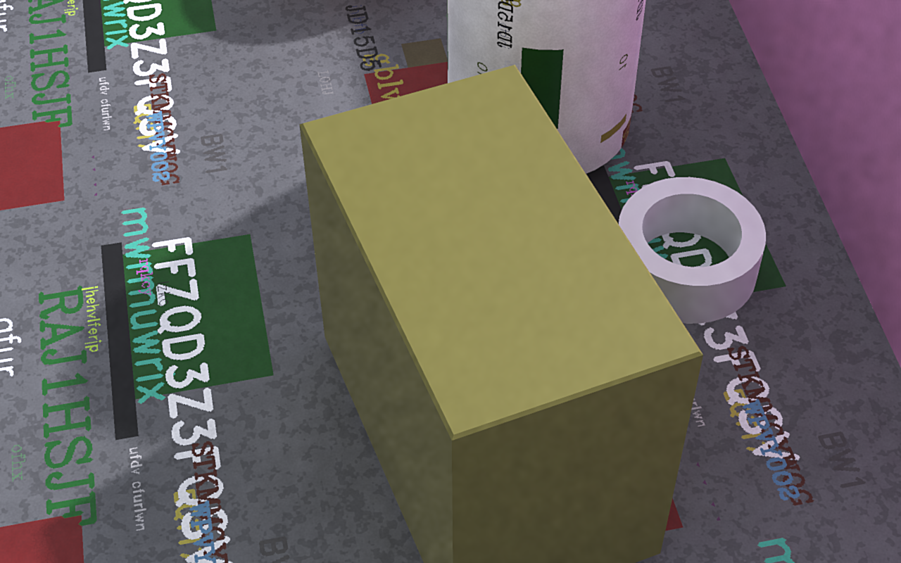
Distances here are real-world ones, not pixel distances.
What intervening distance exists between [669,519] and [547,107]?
0.459 feet

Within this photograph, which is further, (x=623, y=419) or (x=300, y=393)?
(x=300, y=393)

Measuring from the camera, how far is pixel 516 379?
0.327 m

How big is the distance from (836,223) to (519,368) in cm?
19.6

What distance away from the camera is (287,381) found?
0.444 meters

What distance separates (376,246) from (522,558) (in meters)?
0.091

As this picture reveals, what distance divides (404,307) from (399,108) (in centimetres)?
7.0

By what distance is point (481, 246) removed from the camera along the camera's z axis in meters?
0.353

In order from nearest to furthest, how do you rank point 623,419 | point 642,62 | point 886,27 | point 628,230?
point 623,419 → point 886,27 → point 628,230 → point 642,62

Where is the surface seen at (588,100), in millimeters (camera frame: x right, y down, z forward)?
(45, -59, 465)

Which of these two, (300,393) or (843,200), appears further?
(843,200)

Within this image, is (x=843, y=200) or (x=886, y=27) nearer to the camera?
(x=886, y=27)

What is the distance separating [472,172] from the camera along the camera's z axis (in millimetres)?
370

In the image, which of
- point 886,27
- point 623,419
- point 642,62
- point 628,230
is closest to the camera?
point 623,419

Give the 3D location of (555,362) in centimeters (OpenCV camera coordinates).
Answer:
(2.4, 1.9, 33.0)

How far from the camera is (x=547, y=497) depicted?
35.4cm

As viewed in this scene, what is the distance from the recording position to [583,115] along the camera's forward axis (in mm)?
470

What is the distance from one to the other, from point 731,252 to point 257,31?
0.205 m

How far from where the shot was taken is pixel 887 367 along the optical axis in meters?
0.446

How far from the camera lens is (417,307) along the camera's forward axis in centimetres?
34.1

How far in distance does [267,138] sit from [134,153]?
0.156ft

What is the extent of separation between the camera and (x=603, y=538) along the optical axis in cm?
38.3

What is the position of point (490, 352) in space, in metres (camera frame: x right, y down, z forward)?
(0.009, 0.017, 0.332)
